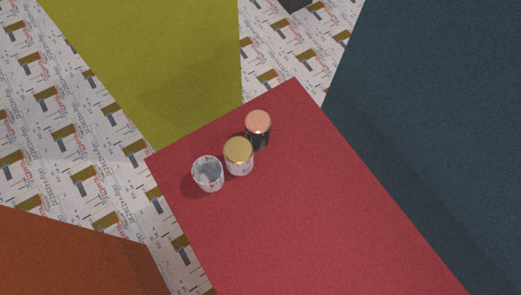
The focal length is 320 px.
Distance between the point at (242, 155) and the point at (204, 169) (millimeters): 147 mm
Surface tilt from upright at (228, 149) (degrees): 90 degrees
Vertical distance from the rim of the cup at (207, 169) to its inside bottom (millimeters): 86 mm
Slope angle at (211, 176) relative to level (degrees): 0 degrees
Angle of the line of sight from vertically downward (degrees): 22 degrees
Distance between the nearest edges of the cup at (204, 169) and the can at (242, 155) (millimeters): 14 mm
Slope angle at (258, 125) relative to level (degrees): 0 degrees
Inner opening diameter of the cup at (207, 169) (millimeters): 72 mm
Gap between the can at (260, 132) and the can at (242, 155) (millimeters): 16 mm
